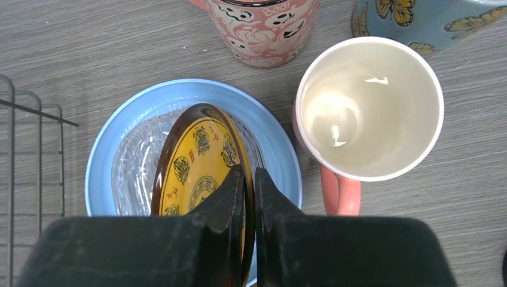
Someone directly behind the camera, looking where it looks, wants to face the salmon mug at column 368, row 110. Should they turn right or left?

right

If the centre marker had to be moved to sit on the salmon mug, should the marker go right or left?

right

